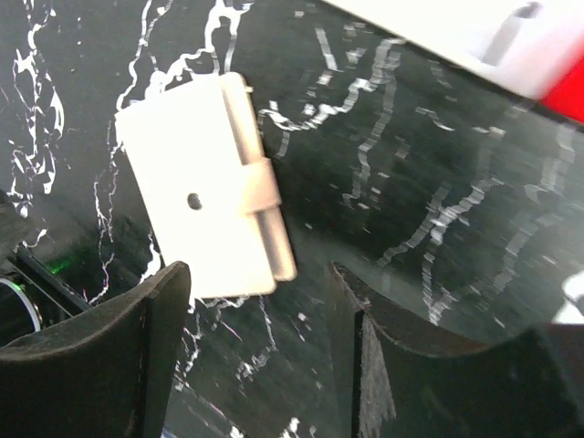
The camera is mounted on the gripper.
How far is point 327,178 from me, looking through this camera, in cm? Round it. About 18cm.
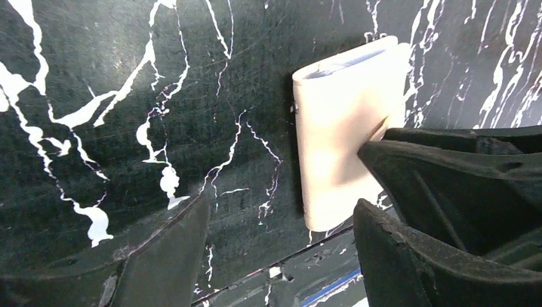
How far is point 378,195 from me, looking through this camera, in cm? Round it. About 26cm.
